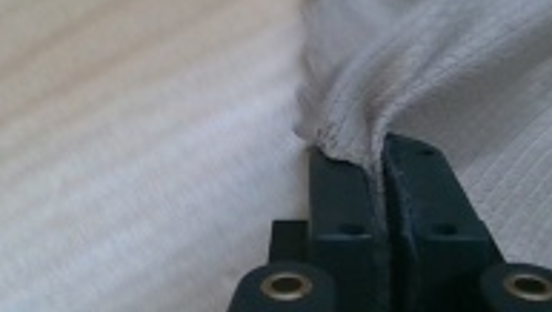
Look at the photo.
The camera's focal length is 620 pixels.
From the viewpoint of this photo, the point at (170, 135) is 14.0 cm away.
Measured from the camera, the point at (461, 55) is 12.4 cm away.
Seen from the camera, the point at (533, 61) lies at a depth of 13.5 cm.
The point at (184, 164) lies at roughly 13.7 cm from the camera.
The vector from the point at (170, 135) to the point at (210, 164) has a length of 1.2 cm.
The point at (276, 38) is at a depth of 15.2 cm.
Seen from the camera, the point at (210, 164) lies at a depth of 13.7 cm.
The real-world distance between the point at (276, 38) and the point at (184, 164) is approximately 4.0 cm.
